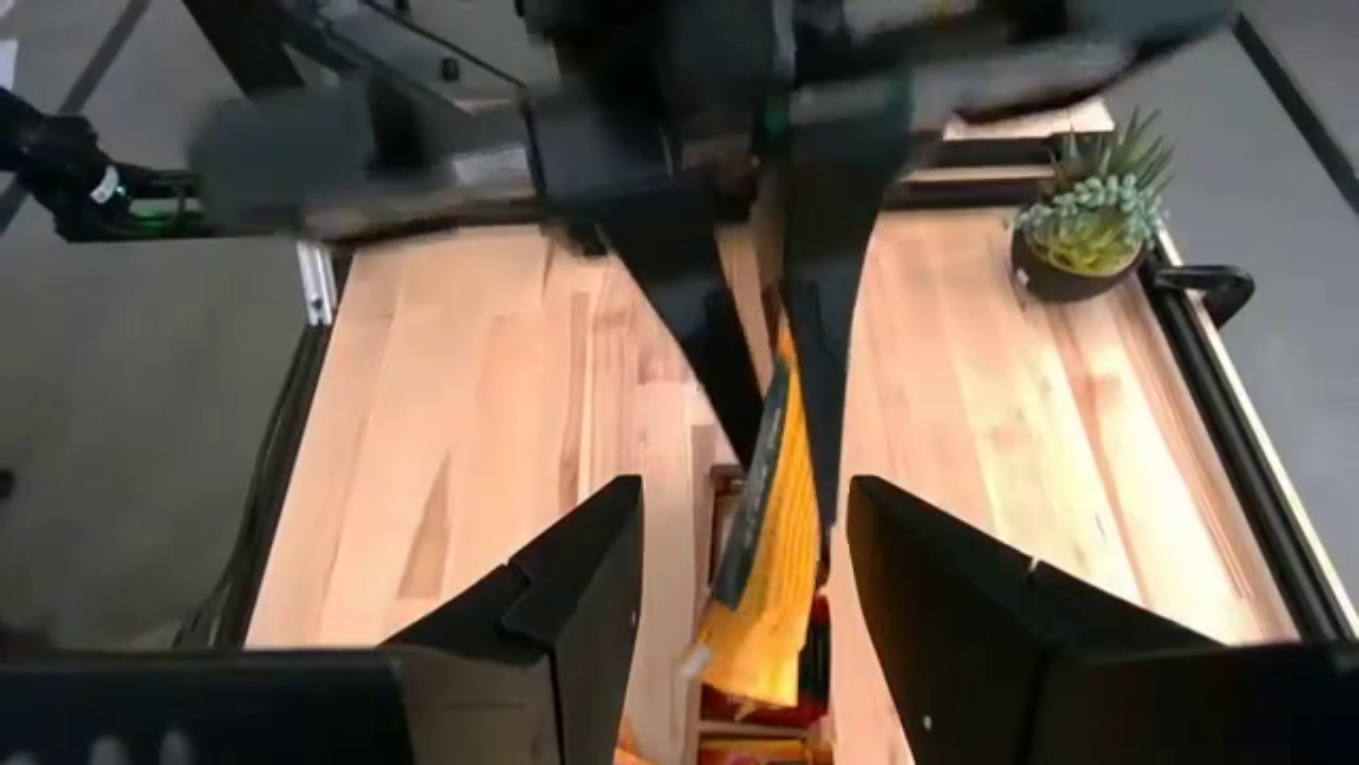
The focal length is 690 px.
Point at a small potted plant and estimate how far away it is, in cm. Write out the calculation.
Location: (1088, 226)
Opposite edges: (1054, 179), (1149, 239)
Apparent size = sqrt((1149 - 1054)**2 + (239 - 179)**2) = 112 px
Physical size ~ 8.7 cm
Distance from the camera = focal length * physical size / apparent size = 690 * 8.7 / 112 = 53.6 cm
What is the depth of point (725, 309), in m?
0.136
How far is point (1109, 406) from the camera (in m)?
0.550
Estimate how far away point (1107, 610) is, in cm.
6.3
